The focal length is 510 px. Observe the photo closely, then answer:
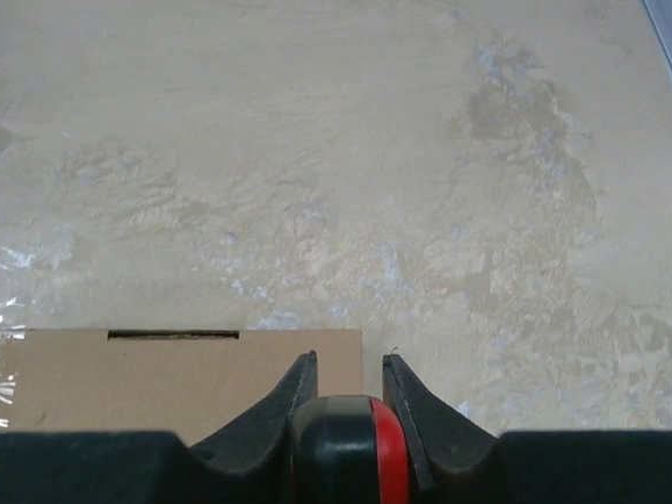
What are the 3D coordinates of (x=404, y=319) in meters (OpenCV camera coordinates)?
(0.044, 0.043, 0.317)

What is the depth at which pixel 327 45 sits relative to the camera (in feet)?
1.200

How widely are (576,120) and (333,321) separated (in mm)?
240

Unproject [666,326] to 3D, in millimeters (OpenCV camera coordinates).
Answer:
(230, 52, 335)

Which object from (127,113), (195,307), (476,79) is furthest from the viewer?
(476,79)

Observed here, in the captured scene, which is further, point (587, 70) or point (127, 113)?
point (587, 70)

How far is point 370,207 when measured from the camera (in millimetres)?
335

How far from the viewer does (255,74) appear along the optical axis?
35.3 cm

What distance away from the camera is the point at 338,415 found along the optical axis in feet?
0.287

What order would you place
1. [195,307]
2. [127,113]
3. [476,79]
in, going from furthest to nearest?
[476,79] → [127,113] → [195,307]

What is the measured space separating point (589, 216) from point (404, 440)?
0.325 m

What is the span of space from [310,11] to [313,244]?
0.178 m

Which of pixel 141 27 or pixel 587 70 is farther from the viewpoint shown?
pixel 587 70

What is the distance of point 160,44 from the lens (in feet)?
1.151

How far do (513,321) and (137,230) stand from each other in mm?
245

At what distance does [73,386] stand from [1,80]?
0.201 m

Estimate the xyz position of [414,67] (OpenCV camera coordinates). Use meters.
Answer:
(0.058, -0.134, 0.370)

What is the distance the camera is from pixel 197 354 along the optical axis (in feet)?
0.969

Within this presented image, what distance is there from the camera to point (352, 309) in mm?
315

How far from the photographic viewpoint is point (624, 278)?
34.2 cm

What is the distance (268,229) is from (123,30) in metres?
0.171

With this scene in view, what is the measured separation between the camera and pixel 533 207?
1.145 ft

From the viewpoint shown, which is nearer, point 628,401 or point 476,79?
point 628,401
